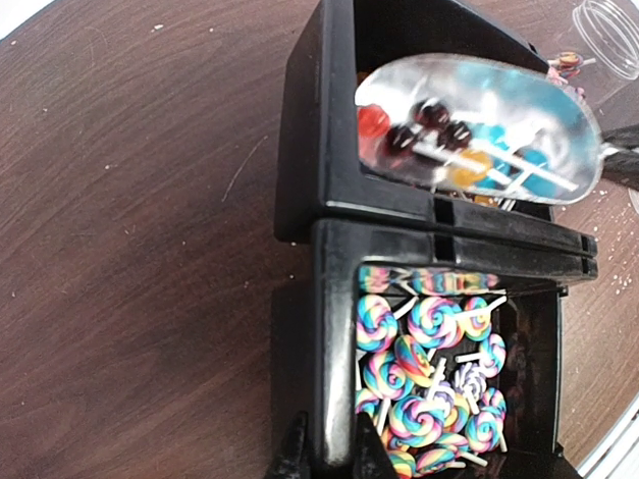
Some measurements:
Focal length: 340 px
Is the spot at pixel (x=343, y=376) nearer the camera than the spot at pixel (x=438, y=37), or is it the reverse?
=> the spot at pixel (x=343, y=376)
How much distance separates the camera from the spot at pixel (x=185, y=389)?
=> 7.6 inches
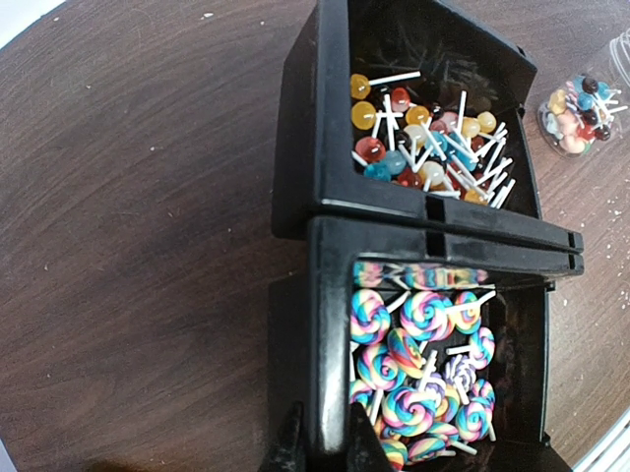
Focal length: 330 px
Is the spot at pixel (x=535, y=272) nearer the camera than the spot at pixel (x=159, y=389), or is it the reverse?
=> the spot at pixel (x=535, y=272)
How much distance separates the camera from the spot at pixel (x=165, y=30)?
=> 9.3 inches
